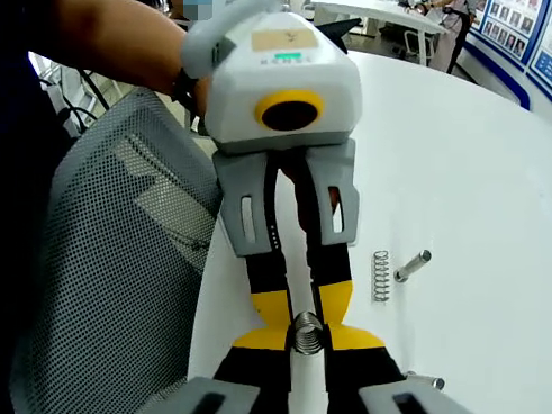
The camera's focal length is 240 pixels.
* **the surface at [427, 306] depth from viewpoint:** 0.192m
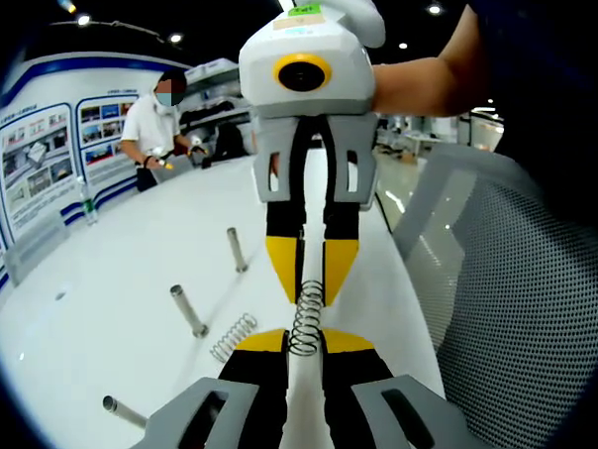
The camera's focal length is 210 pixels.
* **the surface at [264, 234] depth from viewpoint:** 0.340m
